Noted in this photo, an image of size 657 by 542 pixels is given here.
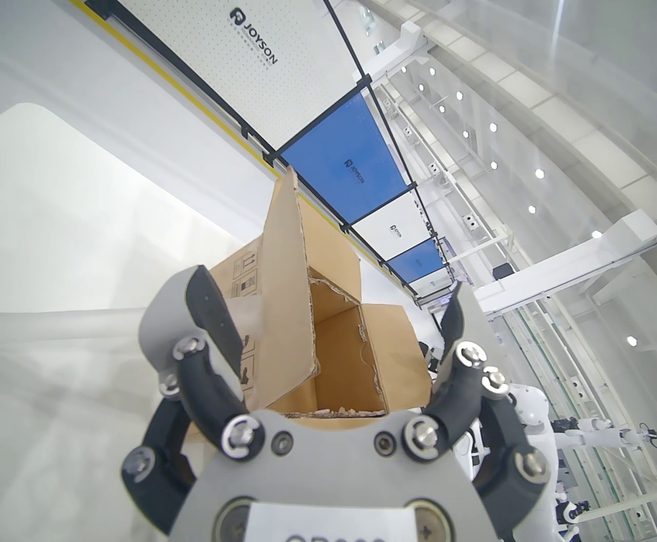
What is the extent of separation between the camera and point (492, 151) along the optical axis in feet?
24.966

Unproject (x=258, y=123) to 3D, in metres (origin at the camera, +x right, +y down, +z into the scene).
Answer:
(-0.663, -1.280, 2.079)

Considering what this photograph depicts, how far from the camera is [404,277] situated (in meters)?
4.988

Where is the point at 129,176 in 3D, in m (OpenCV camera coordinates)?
(-0.335, -0.153, 0.381)

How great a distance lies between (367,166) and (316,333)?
2.492 m

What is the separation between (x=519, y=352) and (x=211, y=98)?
9.349m

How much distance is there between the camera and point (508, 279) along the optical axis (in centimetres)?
613.2

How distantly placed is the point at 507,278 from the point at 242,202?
22.162 ft

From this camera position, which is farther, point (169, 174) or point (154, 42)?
point (154, 42)

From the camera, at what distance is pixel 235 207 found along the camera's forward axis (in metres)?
1.643

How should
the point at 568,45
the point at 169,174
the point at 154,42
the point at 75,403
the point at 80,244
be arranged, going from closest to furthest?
1. the point at 75,403
2. the point at 80,244
3. the point at 169,174
4. the point at 154,42
5. the point at 568,45

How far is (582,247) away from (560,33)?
4.940m

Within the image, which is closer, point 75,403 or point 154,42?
point 75,403

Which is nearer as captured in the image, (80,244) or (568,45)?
(80,244)

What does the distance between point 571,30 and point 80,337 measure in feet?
28.439

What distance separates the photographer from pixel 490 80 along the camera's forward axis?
6476mm

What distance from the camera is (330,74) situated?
189.3 cm

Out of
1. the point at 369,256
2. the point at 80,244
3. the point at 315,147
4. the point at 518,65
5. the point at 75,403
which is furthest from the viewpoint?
the point at 518,65

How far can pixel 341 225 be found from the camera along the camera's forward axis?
11.147 ft

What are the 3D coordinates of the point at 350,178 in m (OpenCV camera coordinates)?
(0.177, -1.050, 2.780)

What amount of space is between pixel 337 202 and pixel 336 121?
3.207 ft

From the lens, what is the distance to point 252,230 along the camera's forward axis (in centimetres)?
170.7

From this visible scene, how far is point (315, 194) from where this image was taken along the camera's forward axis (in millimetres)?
2867
